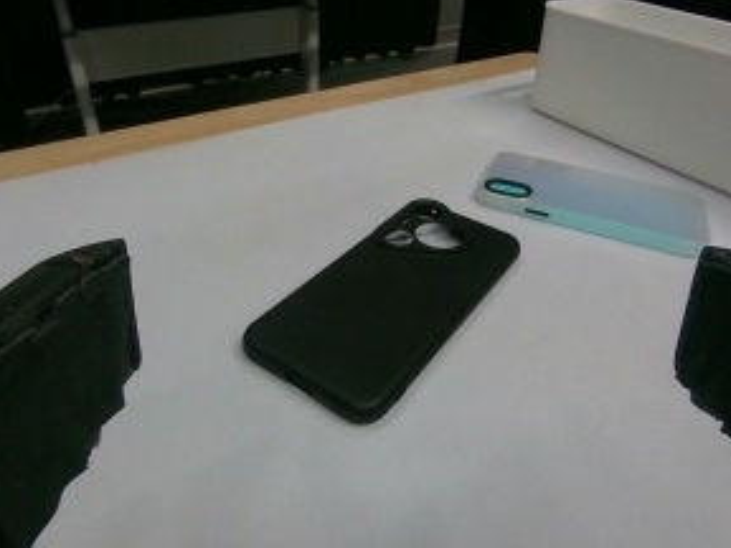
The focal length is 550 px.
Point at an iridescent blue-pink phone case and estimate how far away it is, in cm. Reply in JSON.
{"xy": [590, 201], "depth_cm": 38.1}
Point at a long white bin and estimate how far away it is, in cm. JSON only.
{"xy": [719, 97], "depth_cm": 38.1}
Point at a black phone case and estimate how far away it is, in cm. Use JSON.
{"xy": [384, 308], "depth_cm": 27.4}
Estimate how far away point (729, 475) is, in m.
0.215
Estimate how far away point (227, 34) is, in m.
1.734
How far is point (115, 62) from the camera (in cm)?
160.7
